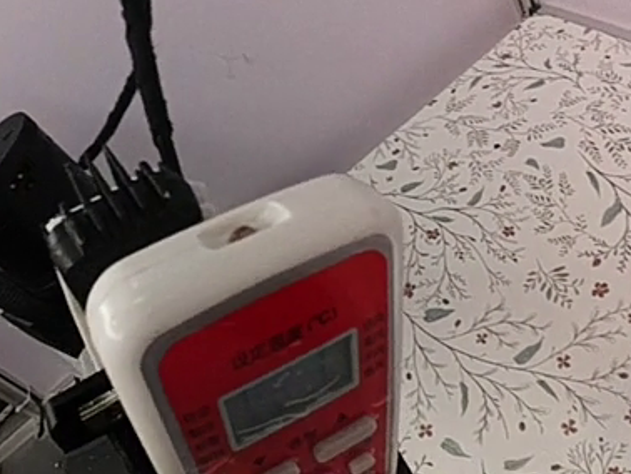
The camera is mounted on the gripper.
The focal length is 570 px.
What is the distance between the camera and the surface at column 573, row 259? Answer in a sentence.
The distance between the lens and the surface at column 573, row 259 is 52.8 cm.

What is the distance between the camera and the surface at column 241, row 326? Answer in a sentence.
The distance between the lens and the surface at column 241, row 326 is 9.2 cm.

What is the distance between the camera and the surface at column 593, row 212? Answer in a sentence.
The distance between the lens and the surface at column 593, row 212 is 54.7 cm.

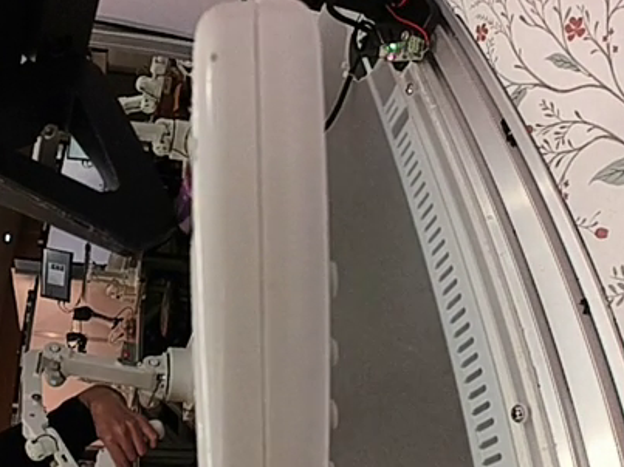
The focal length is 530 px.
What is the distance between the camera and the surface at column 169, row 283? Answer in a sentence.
The distance between the lens and the surface at column 169, row 283 is 325.4 cm.

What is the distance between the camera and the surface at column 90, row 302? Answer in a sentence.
The distance between the lens and the surface at column 90, row 302 is 347.0 cm.

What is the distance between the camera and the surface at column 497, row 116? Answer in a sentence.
The distance between the lens and the surface at column 497, row 116 is 33.5 cm.

